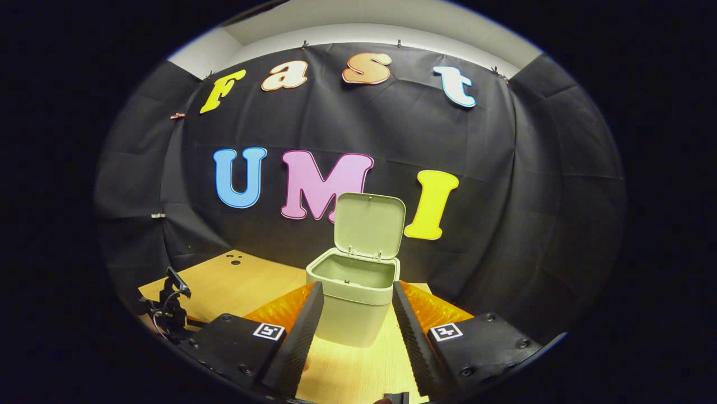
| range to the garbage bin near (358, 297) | 31.1 cm. |
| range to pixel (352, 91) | 56.2 cm. |
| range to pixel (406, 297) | 11.4 cm. |
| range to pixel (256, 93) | 54.1 cm. |
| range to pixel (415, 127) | 57.2 cm. |
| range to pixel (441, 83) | 51.0 cm. |
